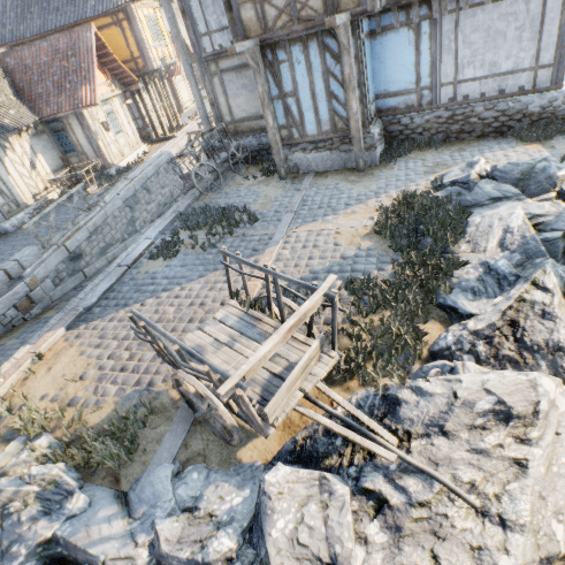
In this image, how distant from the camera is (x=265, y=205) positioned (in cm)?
1096

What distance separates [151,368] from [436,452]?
4591 mm

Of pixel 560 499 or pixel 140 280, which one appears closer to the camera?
pixel 560 499

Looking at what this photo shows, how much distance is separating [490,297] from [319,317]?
2.64m

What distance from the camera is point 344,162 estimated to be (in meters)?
11.8

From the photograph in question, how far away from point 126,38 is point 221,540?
23.8 metres

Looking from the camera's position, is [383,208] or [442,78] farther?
[442,78]

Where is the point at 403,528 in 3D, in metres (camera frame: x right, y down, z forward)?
(1.10, 2.24, 3.44)

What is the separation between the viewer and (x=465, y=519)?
337 cm

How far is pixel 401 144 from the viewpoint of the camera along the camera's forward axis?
11967mm

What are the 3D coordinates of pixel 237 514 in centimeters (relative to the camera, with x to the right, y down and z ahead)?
(-47, 241, 390)

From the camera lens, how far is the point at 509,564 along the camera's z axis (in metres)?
3.05

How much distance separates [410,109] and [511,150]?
3270mm

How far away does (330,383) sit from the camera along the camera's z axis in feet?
17.2

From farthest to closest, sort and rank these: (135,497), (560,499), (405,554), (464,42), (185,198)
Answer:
(185,198)
(464,42)
(135,497)
(560,499)
(405,554)

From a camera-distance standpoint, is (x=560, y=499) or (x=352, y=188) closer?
(x=560, y=499)

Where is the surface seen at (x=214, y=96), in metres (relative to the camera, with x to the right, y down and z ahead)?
(-2.60, -7.14, 13.83)

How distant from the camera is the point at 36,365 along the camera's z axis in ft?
23.5

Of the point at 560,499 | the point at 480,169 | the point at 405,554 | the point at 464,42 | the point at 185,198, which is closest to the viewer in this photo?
the point at 405,554

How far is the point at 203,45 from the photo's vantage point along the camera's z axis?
42.2 feet

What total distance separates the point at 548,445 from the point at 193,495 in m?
3.77

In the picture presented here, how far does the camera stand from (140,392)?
19.5 ft

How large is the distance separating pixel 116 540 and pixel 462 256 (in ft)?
21.4
